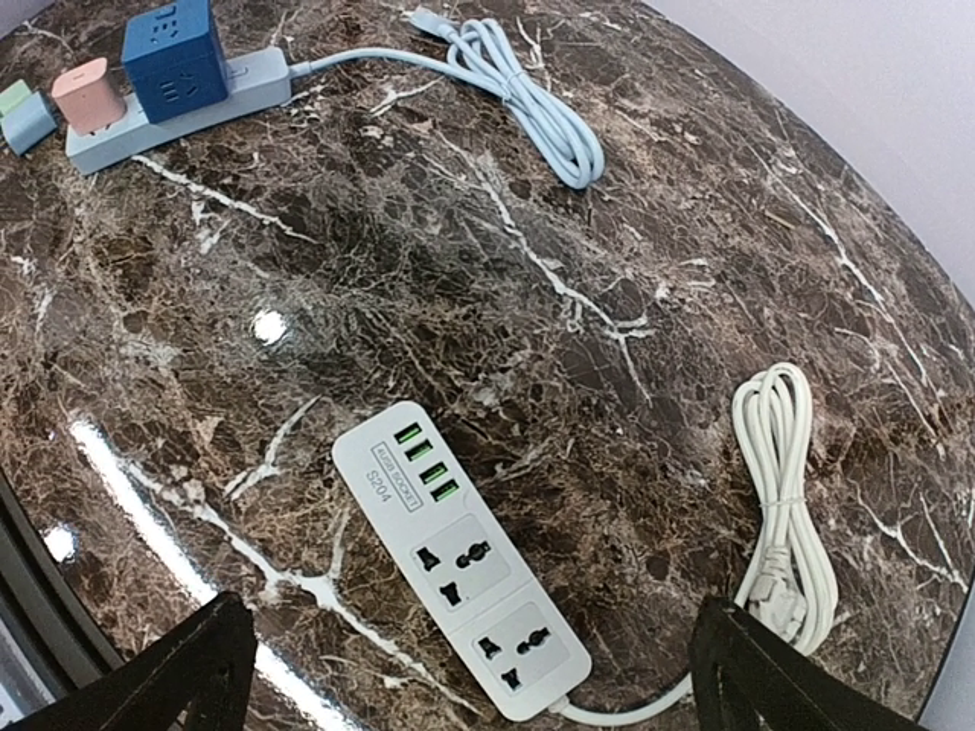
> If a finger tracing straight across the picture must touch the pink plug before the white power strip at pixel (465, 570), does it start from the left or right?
left
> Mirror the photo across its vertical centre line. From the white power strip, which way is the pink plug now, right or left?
right
